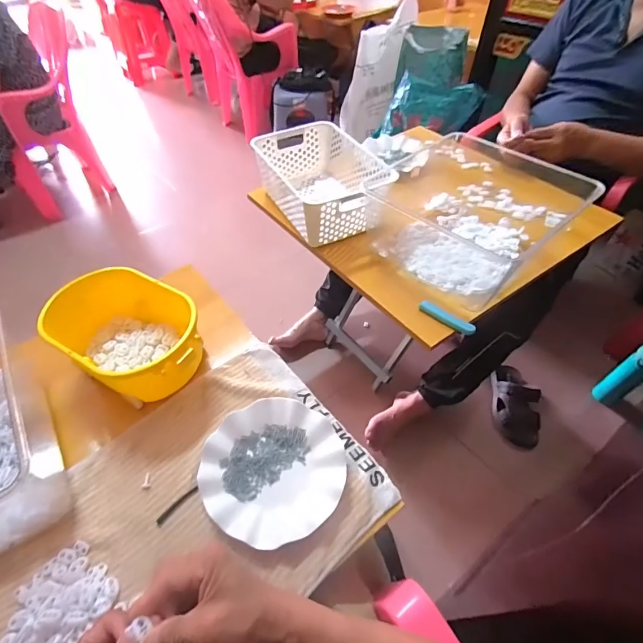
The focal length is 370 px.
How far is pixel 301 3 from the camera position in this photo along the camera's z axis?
223.6 cm

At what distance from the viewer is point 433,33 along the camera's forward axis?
5.179ft

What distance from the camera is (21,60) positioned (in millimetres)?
1611

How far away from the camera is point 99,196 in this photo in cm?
202.2

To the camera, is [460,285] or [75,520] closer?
[75,520]

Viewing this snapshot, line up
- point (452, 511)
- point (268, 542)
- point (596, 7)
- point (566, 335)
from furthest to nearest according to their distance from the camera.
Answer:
point (566, 335) → point (596, 7) → point (452, 511) → point (268, 542)

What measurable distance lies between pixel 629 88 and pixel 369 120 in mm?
1018

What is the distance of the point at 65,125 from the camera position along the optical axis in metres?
1.810

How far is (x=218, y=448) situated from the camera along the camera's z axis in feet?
1.561

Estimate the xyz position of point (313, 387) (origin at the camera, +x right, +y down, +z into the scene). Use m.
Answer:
(-0.028, 0.221, 1.188)

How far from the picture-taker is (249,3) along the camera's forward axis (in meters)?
1.973

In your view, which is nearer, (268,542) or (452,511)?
(268,542)

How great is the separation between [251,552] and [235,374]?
25.2 centimetres

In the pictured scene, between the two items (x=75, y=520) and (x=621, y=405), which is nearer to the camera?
(x=75, y=520)

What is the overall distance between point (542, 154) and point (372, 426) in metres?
0.781

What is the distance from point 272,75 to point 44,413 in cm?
219.0

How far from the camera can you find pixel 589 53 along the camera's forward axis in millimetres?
1044

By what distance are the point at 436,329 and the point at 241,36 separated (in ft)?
6.854

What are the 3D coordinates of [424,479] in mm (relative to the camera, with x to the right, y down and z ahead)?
(266, 418, 954)

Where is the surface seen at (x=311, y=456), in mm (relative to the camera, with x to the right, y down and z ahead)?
(-15, 183, 486)

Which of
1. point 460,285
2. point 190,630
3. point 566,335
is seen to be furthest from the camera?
point 566,335

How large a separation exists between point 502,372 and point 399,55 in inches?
50.15

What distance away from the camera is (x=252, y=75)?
214.1cm
